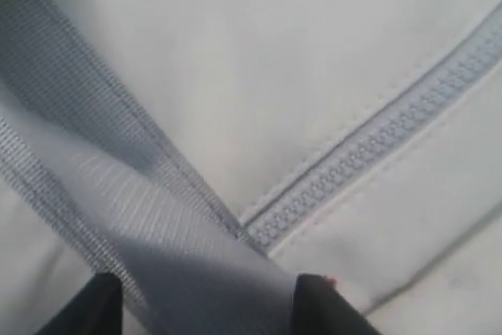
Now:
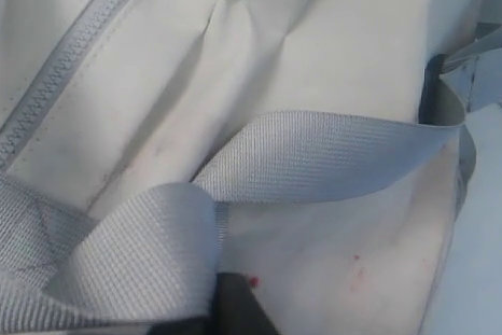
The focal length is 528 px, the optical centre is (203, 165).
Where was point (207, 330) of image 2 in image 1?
on the gripper
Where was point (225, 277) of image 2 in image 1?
on the gripper
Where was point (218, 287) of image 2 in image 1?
on the gripper
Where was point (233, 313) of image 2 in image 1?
on the gripper
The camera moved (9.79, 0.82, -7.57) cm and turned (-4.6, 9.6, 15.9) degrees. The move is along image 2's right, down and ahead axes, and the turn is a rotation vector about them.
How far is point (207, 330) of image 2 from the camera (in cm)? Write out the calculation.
In image 1: it moves with the camera, so can't triangulate
Depth ≈ 9.8 cm
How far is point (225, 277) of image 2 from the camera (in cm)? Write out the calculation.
In image 1: it moves with the camera, so can't triangulate
Depth ≈ 11.3 cm
